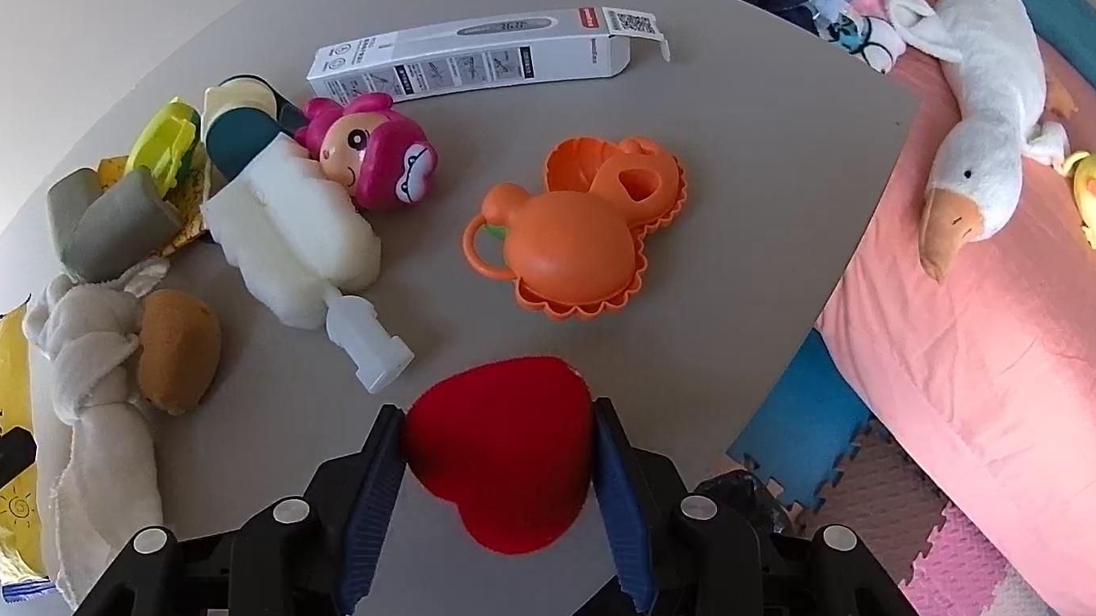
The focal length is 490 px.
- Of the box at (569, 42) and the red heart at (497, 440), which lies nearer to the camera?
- the red heart
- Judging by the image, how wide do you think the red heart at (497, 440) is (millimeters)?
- approximately 41 millimeters
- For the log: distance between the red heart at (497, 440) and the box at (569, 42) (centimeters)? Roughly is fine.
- approximately 16 centimeters
